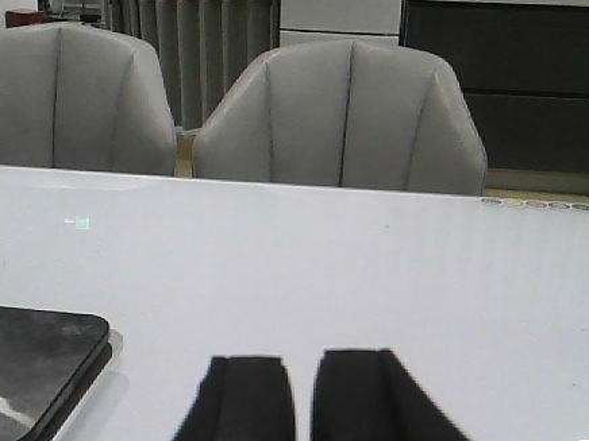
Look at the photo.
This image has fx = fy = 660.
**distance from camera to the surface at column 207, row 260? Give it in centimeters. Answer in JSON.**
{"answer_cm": 65.4}

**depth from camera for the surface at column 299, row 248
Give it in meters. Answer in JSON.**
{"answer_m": 0.690}

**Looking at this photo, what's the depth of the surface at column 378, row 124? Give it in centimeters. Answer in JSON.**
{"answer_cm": 113.3}

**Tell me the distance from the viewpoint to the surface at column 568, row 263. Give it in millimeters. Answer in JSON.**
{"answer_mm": 676}

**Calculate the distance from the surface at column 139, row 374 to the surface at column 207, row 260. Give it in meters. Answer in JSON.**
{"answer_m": 0.200}

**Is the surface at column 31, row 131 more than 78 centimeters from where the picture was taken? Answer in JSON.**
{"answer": true}

